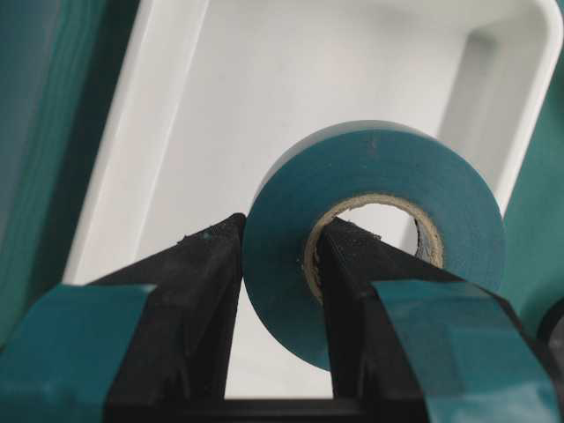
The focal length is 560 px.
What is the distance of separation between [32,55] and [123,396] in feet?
1.09

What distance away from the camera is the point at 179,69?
34.6cm

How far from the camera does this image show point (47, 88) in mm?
352

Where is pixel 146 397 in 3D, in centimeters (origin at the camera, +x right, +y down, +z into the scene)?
(-1.6, 2.4, 7.2)

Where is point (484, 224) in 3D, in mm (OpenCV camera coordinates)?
(51, 4, 136)

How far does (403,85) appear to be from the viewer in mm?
344

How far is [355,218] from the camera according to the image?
1.150ft

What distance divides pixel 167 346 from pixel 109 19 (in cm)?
31.1

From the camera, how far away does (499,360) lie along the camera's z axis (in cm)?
7.6

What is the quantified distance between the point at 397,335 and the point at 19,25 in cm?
34.6

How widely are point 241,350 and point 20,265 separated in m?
0.15

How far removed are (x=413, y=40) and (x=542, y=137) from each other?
0.10 metres

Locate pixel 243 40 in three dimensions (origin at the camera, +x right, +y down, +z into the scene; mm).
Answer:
(-19, -103, 347)

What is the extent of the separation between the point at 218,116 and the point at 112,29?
8.5 centimetres

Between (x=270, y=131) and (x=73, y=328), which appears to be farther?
(x=270, y=131)

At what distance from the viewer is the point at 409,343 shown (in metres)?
0.08

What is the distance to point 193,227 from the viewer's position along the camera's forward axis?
1.164 feet

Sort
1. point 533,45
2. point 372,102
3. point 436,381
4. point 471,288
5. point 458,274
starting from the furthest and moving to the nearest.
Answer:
point 372,102, point 533,45, point 458,274, point 471,288, point 436,381

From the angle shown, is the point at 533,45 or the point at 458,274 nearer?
the point at 458,274

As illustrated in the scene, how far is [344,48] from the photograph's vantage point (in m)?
0.34

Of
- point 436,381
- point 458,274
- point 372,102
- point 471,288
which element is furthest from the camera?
point 372,102

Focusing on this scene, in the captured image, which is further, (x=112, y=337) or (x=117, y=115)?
(x=117, y=115)

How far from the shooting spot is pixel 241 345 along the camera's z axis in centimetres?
35.9
